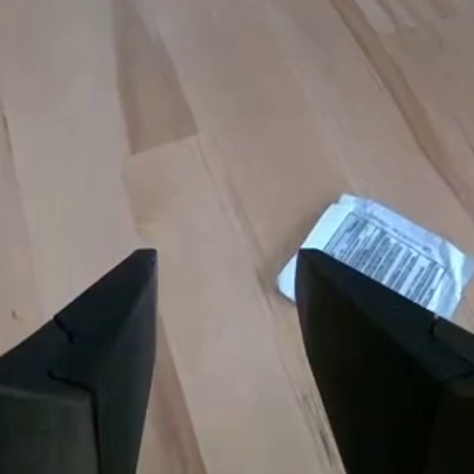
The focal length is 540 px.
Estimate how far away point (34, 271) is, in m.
0.215
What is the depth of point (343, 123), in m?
0.229
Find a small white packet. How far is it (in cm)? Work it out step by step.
Position in the image: (399, 253)
Endpoints: (321, 216), (463, 286)
Size in the image = sqrt((463 - 321)^2 + (286 - 216)^2) = 158 px
Actual size: about 5.5 cm
Distance = focal length * actual size / size in the image = 540 * 5.5 / 158 = 18.8 cm
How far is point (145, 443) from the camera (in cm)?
18.3
